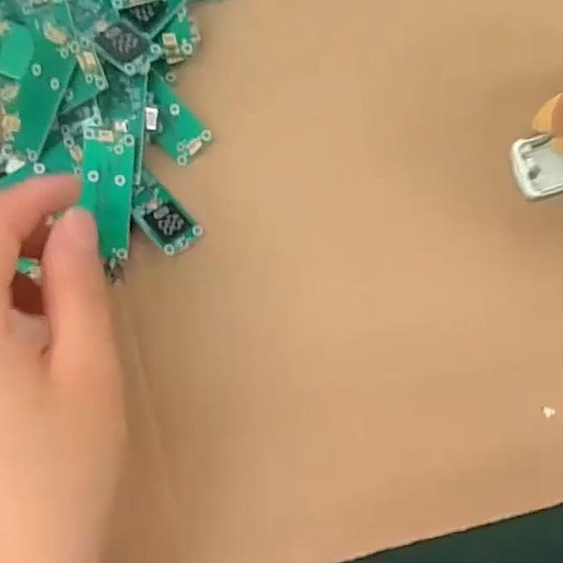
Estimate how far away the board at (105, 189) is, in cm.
24.8
